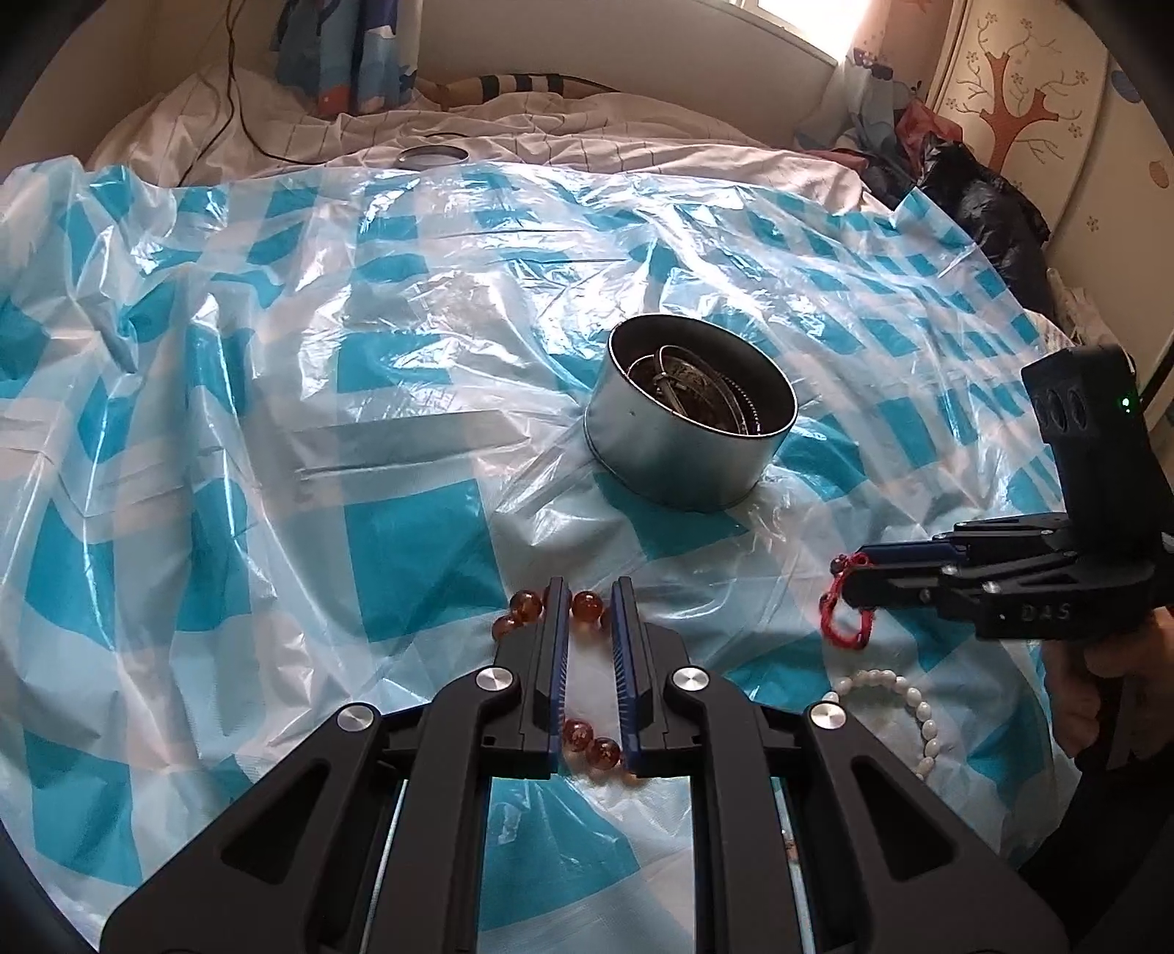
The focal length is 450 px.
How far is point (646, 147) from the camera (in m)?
0.581
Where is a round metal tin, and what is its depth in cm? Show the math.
Position in the image: (660, 470)
Opposite edges: (601, 371), (773, 457)
Size in pixels = sqrt((773 - 601)^2 + (457 - 371)^2) = 192 px
Physical size ≈ 8.5 cm
Distance = focal length * physical size / size in pixels = 450 * 8.5 / 192 = 19.9 cm
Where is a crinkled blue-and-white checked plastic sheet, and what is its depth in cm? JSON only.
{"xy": [412, 557], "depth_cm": 16.0}
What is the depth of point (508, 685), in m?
0.077
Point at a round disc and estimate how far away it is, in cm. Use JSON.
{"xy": [430, 155], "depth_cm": 47.6}
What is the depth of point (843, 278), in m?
0.443
